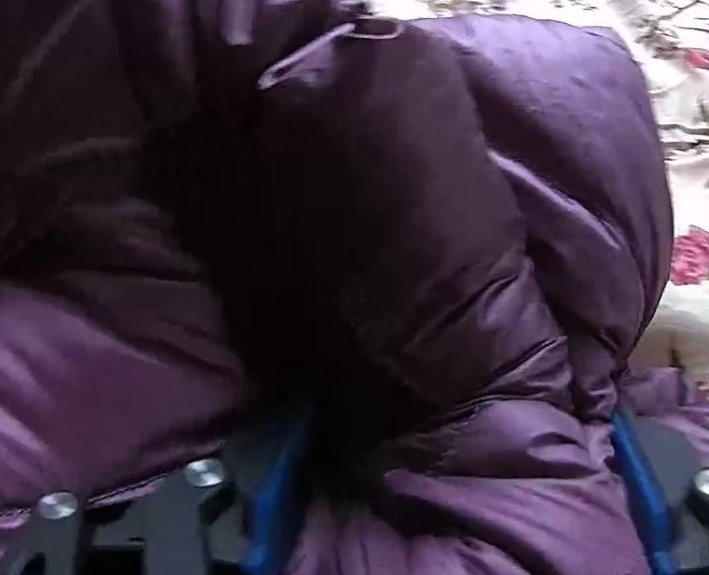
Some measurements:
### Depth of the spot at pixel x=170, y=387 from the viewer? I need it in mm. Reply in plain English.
About 95 mm from the camera.

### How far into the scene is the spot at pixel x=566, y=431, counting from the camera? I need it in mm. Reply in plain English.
83 mm or so.

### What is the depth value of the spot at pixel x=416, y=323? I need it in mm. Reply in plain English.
Its depth is about 88 mm.

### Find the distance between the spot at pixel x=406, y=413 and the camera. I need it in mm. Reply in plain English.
Approximately 93 mm.

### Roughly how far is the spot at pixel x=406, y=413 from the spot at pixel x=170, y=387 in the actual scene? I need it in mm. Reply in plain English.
Straight line: 44 mm.

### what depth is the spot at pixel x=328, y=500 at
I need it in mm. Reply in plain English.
97 mm or so.

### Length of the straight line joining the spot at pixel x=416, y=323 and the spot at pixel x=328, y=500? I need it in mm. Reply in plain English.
I'd say 40 mm.

